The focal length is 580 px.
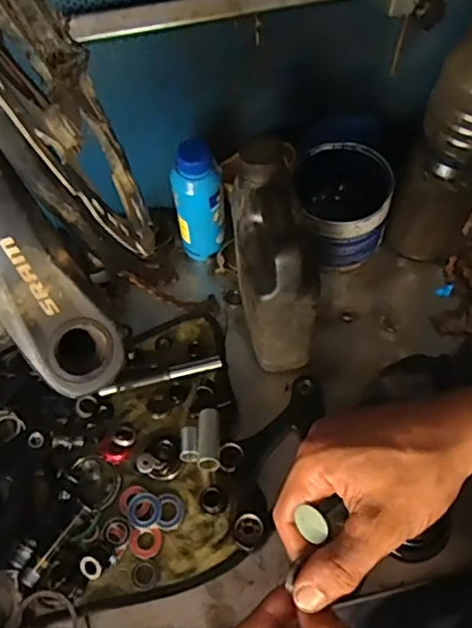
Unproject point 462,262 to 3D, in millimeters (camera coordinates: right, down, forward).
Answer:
(240, -55, 619)

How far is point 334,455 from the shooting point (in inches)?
12.68

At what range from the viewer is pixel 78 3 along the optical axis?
1.430 ft

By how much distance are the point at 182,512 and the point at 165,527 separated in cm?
1.8

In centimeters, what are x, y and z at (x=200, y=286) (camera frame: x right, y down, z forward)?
(-3.8, -3.0, 63.1)

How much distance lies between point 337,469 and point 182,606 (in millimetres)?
235

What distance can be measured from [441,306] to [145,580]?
388 millimetres

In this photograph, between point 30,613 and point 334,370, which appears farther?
point 334,370

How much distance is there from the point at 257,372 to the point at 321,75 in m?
0.30

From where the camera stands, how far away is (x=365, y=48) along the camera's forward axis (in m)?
0.54

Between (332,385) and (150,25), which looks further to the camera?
(332,385)

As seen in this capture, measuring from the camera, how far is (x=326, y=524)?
1.079 feet

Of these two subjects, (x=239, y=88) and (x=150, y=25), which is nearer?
(x=150, y=25)

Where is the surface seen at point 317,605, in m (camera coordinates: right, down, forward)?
(0.044, 0.158, 0.316)

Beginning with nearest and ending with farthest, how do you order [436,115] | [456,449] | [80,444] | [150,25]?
[456,449]
[150,25]
[436,115]
[80,444]

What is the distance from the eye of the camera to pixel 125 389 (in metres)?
0.56

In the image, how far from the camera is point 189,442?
528 mm

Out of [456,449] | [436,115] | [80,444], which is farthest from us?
[80,444]

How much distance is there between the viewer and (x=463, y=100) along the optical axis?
0.45 m

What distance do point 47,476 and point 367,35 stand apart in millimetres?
497

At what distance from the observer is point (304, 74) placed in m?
0.56

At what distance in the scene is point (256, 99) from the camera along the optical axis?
567 mm

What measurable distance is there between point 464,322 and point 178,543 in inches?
13.79
